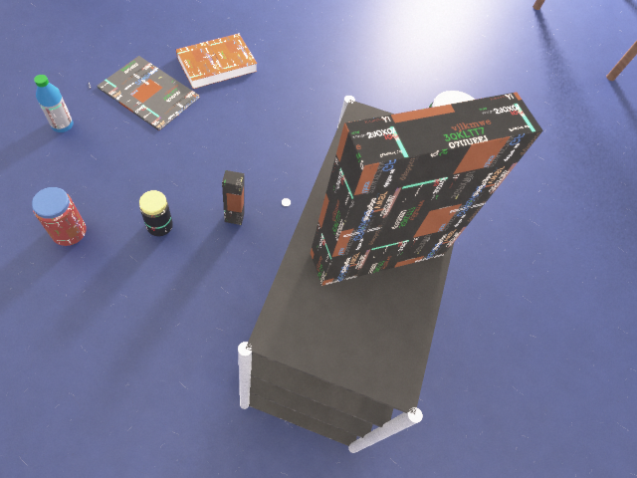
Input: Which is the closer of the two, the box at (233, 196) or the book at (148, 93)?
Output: box
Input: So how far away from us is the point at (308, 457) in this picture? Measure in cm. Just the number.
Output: 101
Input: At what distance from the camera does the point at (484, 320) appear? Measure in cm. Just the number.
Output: 122
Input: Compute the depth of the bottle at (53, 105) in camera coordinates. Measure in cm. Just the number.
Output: 123
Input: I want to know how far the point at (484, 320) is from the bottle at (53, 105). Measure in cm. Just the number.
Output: 121
